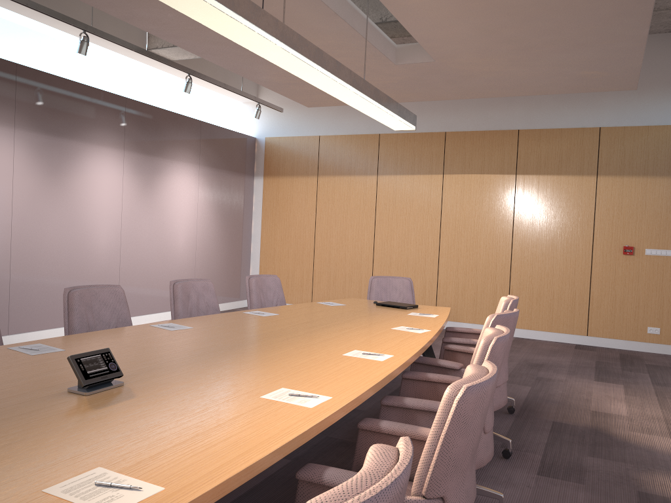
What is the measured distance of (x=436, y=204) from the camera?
9022 millimetres

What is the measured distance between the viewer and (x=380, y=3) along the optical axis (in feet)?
21.2

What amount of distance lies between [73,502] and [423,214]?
26.6ft

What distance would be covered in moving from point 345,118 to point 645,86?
442cm

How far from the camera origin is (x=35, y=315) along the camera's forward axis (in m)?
6.56

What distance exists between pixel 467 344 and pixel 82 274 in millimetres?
4903

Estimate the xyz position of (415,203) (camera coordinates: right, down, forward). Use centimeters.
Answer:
(127, -76, 916)

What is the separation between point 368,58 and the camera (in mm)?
5608

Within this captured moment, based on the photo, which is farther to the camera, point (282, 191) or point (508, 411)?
point (282, 191)

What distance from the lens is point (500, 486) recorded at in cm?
331

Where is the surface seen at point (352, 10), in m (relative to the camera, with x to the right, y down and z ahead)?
(0.14, -1.97, 4.76)

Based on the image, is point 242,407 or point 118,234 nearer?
point 242,407

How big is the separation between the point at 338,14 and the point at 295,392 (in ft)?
10.8

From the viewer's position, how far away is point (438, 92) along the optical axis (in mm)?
6758

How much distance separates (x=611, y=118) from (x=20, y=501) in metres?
8.40

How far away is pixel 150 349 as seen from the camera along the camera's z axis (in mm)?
2999

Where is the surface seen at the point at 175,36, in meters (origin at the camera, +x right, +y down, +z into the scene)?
(-1.43, -1.94, 5.23)

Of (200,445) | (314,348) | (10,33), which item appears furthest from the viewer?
(10,33)

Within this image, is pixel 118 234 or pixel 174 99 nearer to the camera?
pixel 118 234

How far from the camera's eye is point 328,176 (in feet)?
32.2

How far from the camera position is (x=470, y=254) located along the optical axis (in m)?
8.80

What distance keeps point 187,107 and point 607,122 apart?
622 cm

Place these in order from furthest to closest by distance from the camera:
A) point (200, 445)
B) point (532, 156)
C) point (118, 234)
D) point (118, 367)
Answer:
point (532, 156), point (118, 234), point (118, 367), point (200, 445)
